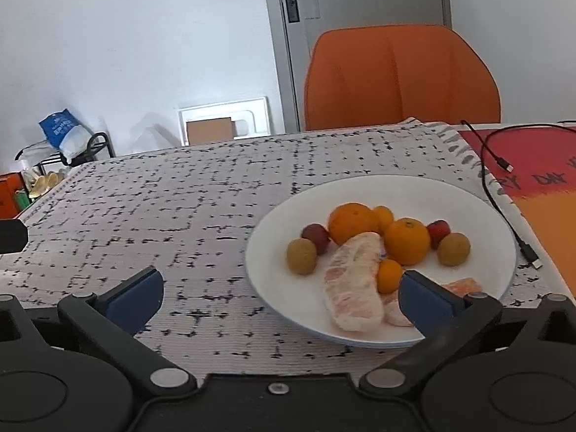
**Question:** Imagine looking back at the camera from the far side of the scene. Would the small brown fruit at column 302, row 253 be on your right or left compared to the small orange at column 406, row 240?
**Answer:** Right.

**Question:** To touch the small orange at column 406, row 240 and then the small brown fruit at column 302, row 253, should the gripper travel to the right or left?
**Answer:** Left.

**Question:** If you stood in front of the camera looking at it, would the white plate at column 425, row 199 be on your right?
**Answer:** No.

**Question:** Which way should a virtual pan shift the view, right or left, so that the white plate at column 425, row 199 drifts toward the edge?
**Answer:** Left.

